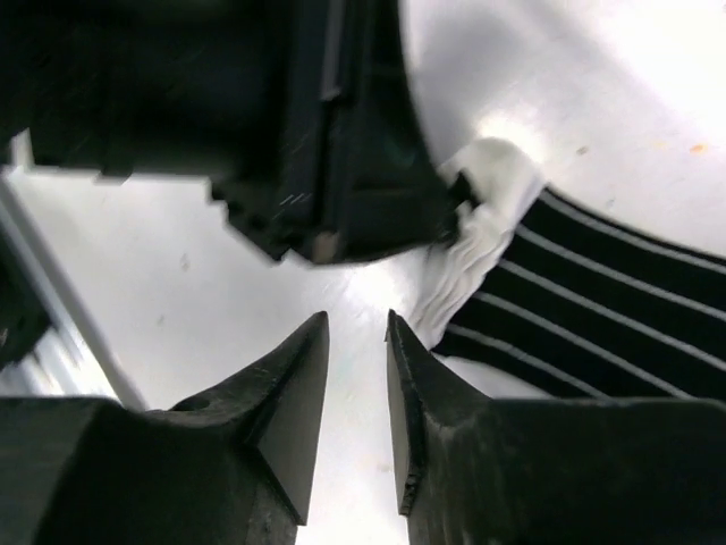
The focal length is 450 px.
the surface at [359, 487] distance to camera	233 mm
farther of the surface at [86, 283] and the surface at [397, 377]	the surface at [86, 283]
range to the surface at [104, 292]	292 mm
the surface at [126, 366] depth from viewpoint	287 mm
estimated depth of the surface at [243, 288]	256 mm
